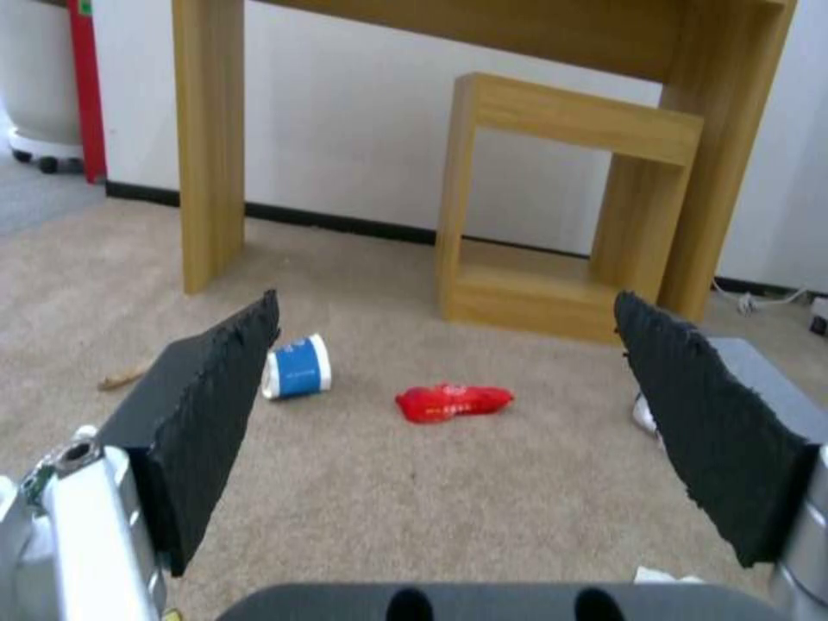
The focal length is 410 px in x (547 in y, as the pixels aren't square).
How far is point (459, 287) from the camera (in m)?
1.09
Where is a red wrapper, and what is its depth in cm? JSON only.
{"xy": [454, 403], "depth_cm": 76.5}
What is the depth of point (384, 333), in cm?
99.8
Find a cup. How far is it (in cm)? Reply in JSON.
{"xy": [296, 366], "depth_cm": 73.7}
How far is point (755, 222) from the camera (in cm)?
170.4
